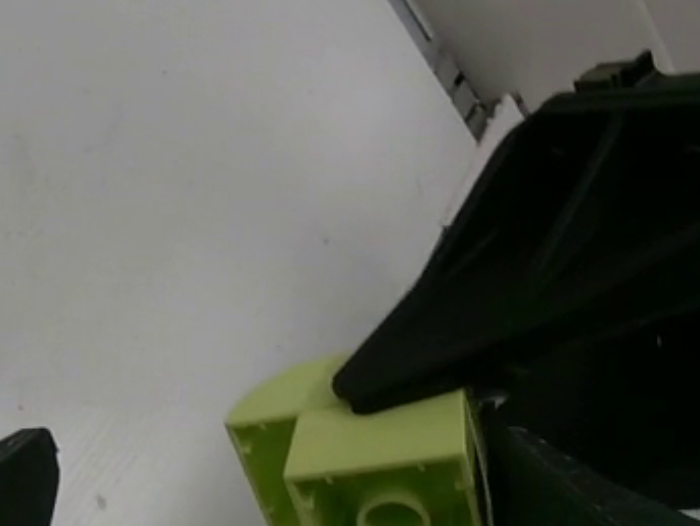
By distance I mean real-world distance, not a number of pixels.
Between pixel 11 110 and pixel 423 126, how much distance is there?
1.151ft

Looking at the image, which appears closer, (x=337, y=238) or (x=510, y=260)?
(x=510, y=260)

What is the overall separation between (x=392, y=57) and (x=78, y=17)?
0.282m

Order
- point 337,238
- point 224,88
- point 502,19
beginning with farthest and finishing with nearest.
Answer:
point 502,19 > point 337,238 > point 224,88

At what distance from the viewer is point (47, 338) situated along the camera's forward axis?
1.194 feet

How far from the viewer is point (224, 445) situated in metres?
0.427

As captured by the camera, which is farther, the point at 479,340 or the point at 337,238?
the point at 337,238

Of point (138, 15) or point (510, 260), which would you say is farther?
point (138, 15)

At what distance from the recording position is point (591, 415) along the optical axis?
175mm

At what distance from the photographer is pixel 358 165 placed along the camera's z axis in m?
0.577

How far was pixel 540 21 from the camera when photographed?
27.97 inches

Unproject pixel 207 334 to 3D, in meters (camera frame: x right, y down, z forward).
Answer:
(-0.079, 0.040, 0.437)

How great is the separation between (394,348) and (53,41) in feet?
1.077

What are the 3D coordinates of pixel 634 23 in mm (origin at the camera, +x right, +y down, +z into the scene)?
(230, -192, 687)

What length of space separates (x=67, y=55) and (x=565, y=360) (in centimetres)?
32.2

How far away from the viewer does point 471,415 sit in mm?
151

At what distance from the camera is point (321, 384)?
16.0 centimetres

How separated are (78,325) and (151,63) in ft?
0.530

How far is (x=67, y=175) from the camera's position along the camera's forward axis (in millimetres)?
395

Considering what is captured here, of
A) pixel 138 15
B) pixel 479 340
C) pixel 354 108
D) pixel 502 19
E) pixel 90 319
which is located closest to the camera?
pixel 479 340

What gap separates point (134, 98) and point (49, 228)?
0.320 ft

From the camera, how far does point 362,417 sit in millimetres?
147

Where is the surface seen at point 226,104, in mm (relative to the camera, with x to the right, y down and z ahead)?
(-76, -95, 491)
